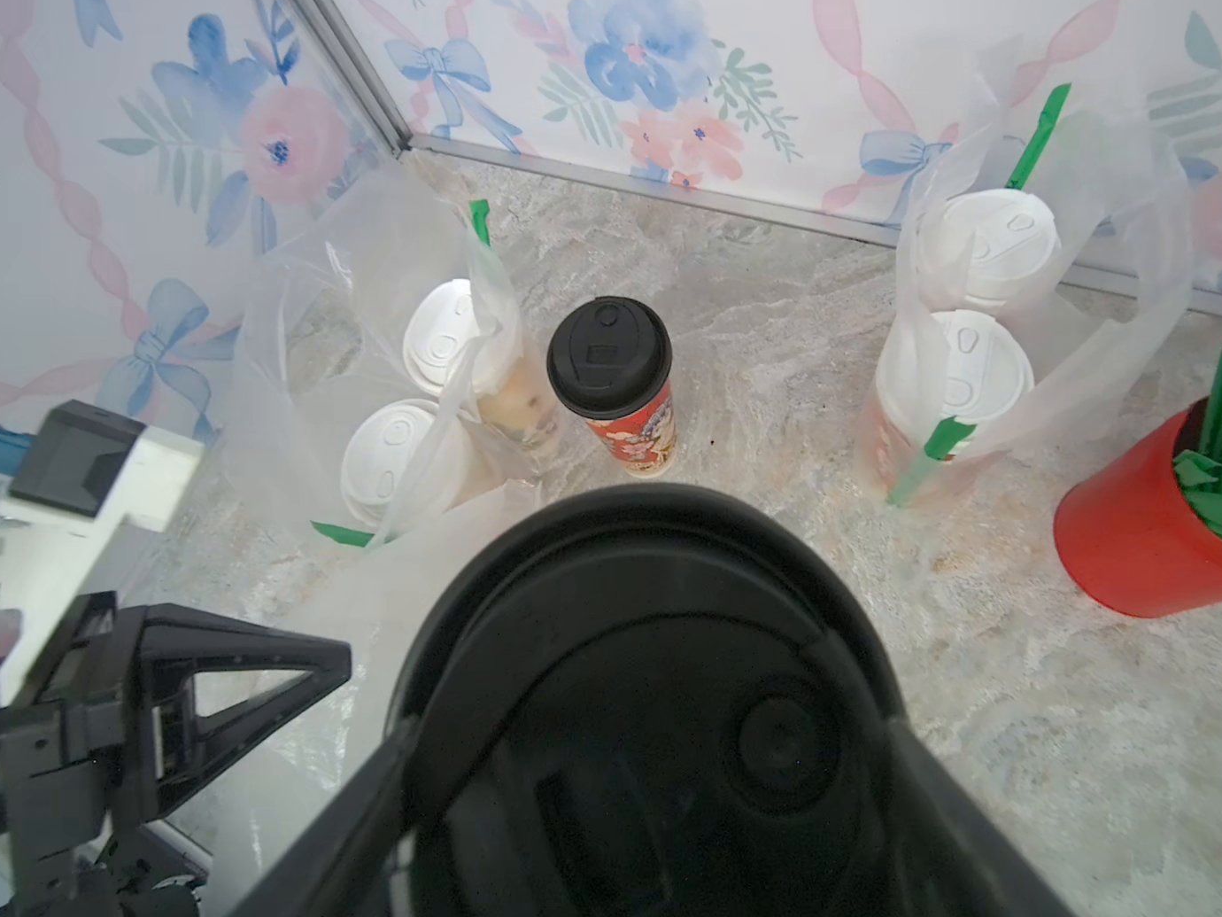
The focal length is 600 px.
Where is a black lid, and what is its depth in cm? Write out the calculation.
Pixel: (610, 349)
Edges: (563, 403), (654, 312)
Size in pixels = sqrt((654 - 563)**2 + (403 - 312)**2) = 129 px
True size ~ 8.6 cm
Depth = focal length * true size / size in pixels = 600 * 8.6 / 129 = 40.0 cm
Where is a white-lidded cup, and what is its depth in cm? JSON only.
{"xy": [994, 230], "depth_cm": 39.9}
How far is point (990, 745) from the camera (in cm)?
43.6
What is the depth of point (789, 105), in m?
0.576
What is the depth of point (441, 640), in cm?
10.3
